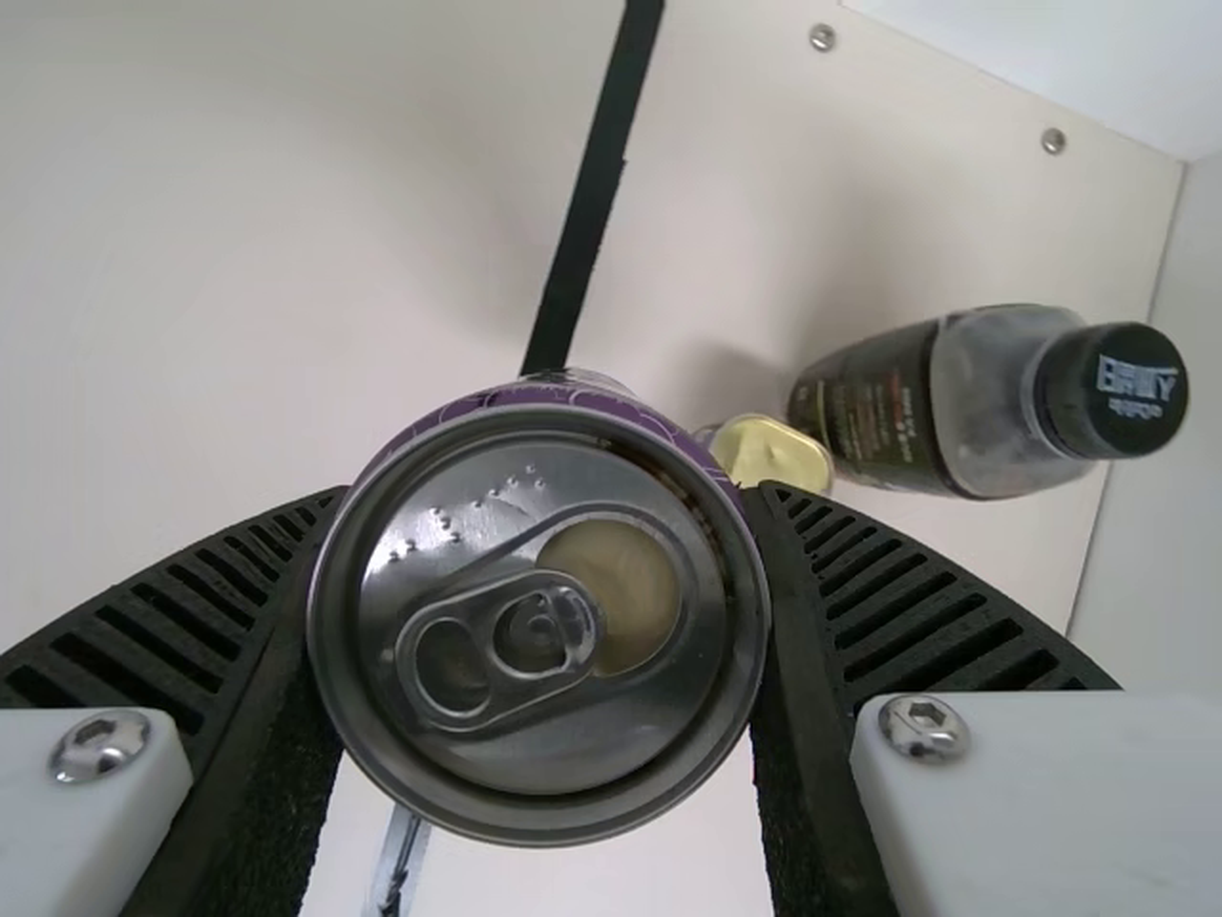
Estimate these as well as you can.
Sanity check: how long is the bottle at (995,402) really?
approx. 13.9 cm

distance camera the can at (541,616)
approx. 8.9 cm

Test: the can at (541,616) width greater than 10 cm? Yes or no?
no

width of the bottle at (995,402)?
approx. 6.4 cm

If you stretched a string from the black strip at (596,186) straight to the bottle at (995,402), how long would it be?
approx. 20.0 cm

